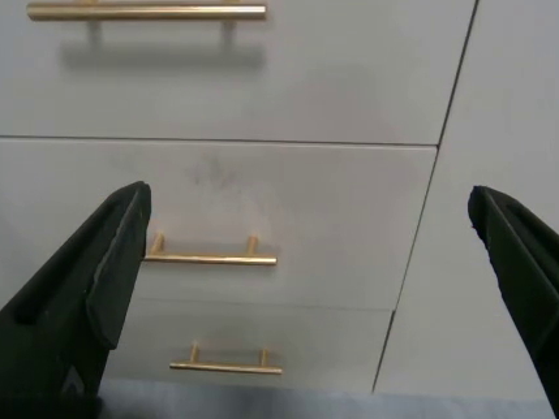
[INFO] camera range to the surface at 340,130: 0.36 metres.
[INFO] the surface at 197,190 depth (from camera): 0.41 metres.
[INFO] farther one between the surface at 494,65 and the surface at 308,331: The surface at 308,331.
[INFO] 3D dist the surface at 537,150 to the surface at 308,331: 0.34 metres.
